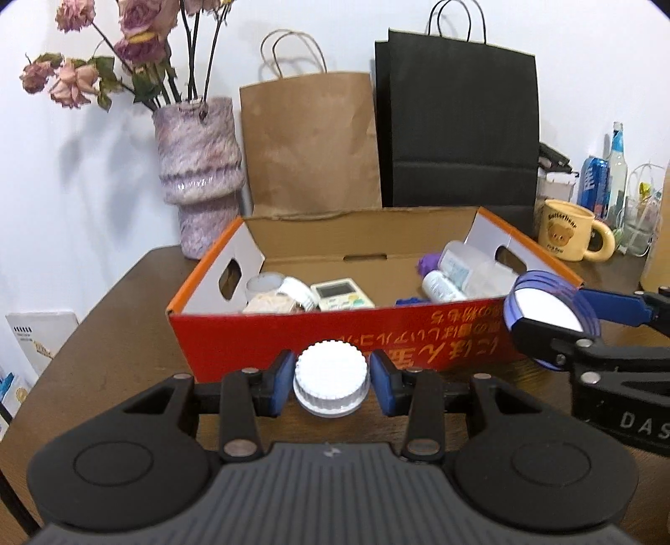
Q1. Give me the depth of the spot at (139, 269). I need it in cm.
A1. 44.1

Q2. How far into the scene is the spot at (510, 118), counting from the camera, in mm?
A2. 372

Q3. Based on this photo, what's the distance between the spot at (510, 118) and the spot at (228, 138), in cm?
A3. 42.2

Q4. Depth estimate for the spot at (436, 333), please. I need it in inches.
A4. 8.1

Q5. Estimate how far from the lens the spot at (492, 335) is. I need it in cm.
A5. 21.0

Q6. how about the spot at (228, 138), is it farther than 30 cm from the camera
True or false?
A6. True

